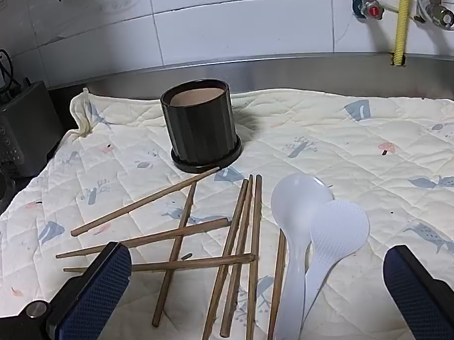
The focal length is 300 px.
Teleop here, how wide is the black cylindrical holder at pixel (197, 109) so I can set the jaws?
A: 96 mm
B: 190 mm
A: 96 mm
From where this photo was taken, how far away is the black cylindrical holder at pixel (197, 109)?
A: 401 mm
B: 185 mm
A: 401 mm
